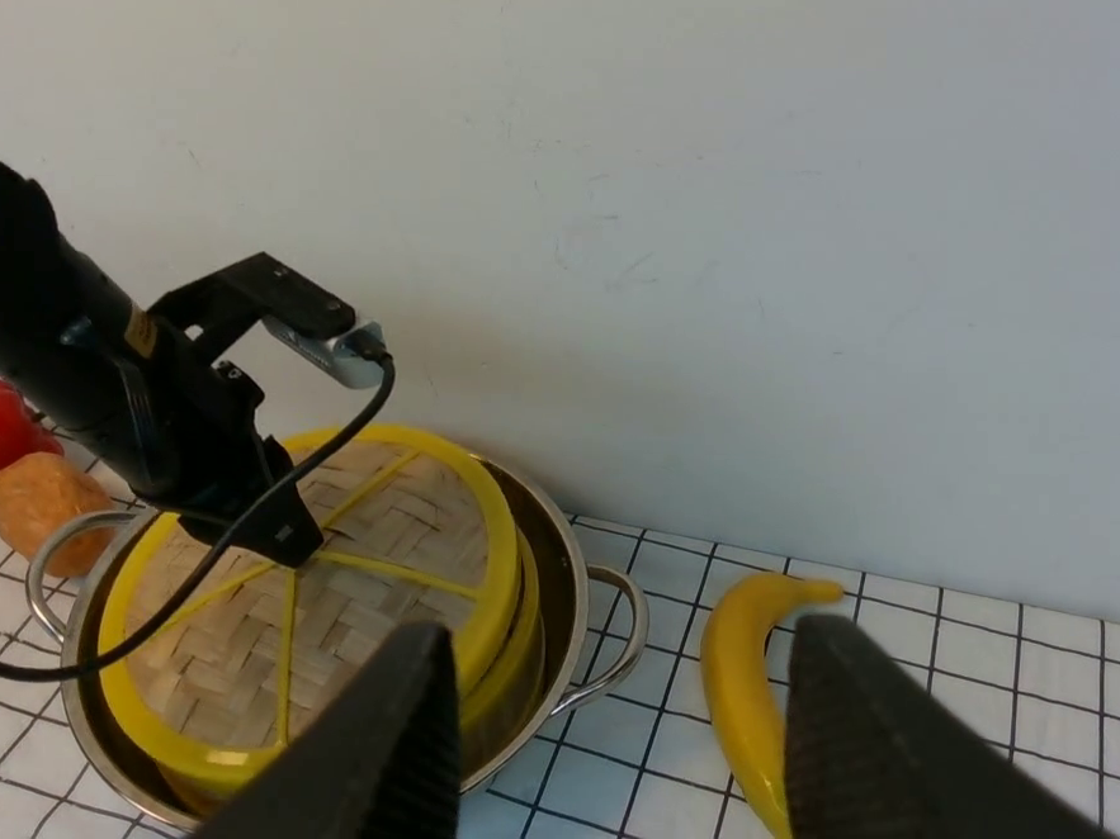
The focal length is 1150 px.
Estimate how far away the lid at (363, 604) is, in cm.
60.9
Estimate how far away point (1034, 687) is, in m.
0.672
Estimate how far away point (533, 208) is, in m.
0.632
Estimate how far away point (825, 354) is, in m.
0.641
